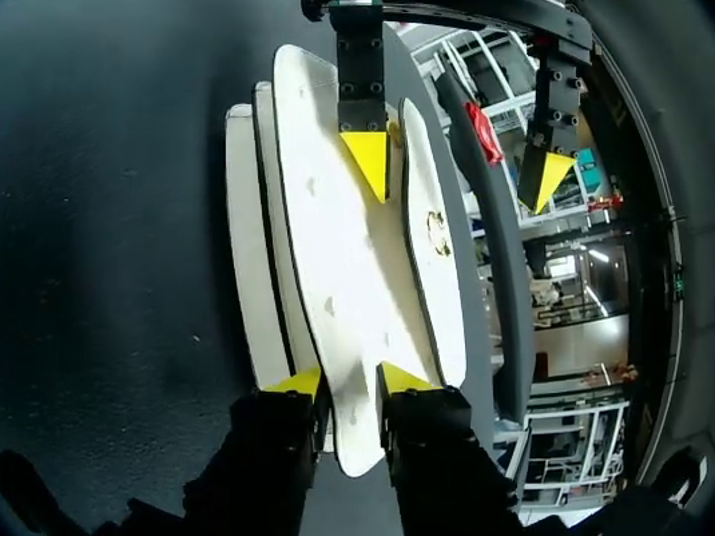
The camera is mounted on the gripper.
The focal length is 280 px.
Tell me which of pixel (229,51) and pixel (340,330) is more distant from the lens.
pixel (229,51)
Seen from the camera, which is farther off, pixel (321,352) or pixel (376,162)?
Pixel (376,162) is more distant.
Under 0.08 meters from the camera, pixel (231,310)? Answer yes or no.
No.
Depth-wise, which is further back, pixel (161,221) or pixel (493,84)?
Pixel (493,84) is further.
Pixel (340,330) to pixel (229,51), how far?
About 0.207 meters apart.
